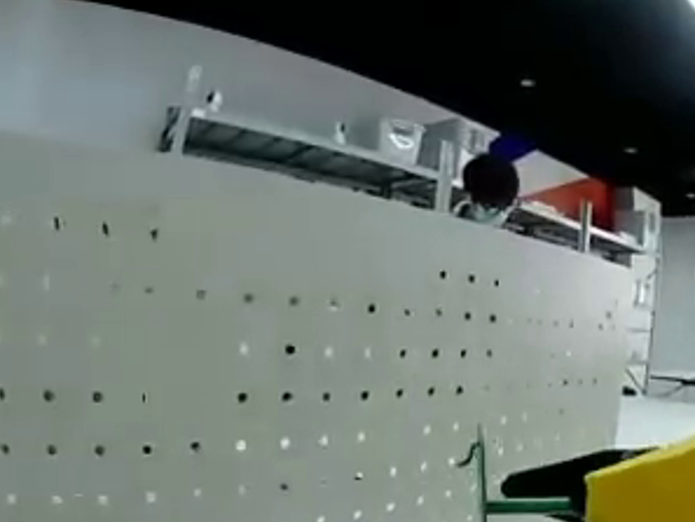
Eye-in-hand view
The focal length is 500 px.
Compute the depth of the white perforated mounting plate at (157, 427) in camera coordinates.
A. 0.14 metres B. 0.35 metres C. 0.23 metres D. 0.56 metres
C.
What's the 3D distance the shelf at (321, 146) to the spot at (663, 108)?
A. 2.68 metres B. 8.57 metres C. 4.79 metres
A.
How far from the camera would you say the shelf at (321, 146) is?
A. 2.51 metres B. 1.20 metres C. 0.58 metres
A.
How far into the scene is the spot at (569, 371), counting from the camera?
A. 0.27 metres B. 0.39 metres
B.
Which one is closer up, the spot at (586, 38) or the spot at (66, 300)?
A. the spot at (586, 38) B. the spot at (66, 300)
B.
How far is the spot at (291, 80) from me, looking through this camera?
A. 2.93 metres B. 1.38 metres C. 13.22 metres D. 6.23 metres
A.
